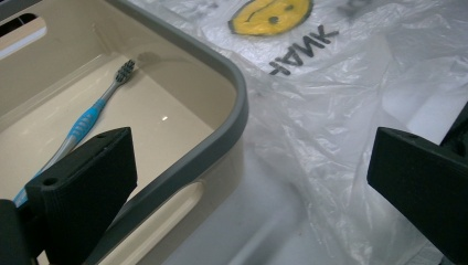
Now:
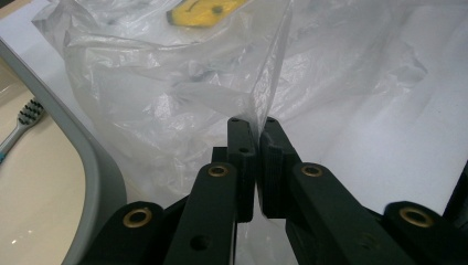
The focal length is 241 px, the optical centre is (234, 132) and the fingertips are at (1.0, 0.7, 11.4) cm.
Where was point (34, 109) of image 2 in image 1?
[127, 70]
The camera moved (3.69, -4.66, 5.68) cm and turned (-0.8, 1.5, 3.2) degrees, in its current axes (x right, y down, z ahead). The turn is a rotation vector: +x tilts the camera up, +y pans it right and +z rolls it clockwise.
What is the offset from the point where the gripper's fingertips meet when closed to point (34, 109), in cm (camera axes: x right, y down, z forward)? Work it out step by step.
In image 1: (127, 70)
Lens distortion: small
With the camera's turn undone = (127, 70) rotated by (0.8, -1.5, -3.2) degrees = (115, 72)
Parallax in x = 115 - 34 = 81 px
Pixels from centre = 115 - 234 = -119 px
Depth = (focal length * move right - pixels from centre * move ahead) / parallax = (241 * 3.69 - (-119) * 5.68) / 81 = (889.29 - (-675.92)) / 81 = 1565.21 / 81 = 19.3 cm
Right of the camera: about -16.2 cm
Down from the camera: about -1.9 cm
From the fingertips = (right, down, depth) - fingertips = (-16.2, -1.9, 19.3) - (1.0, 0.7, 11.4) = (-17.2, -2.6, 7.9) cm
Would closing now pinch that exact spot? no
